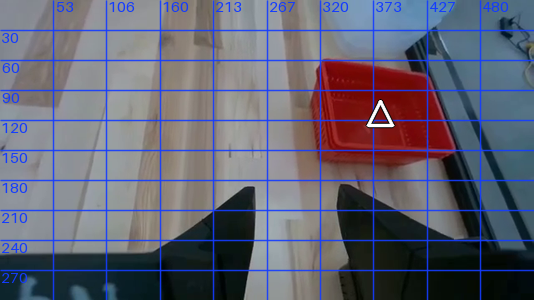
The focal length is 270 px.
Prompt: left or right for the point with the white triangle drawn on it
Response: right

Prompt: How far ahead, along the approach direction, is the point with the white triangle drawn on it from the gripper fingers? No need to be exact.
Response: 28 cm

